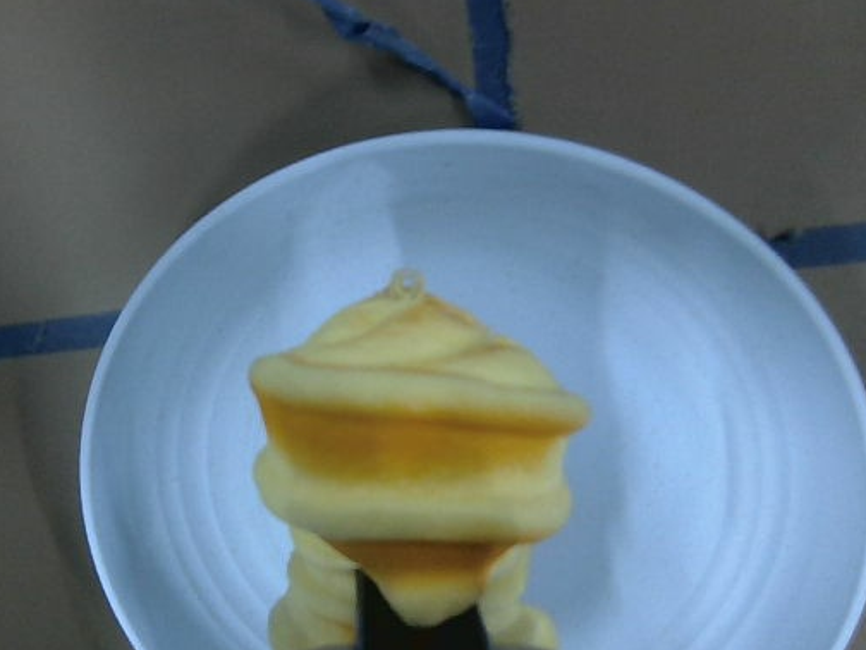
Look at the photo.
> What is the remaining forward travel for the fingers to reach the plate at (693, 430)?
5.5 centimeters
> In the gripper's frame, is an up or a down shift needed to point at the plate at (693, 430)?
up
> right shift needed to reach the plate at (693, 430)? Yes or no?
yes
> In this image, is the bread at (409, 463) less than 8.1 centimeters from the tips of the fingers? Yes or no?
yes
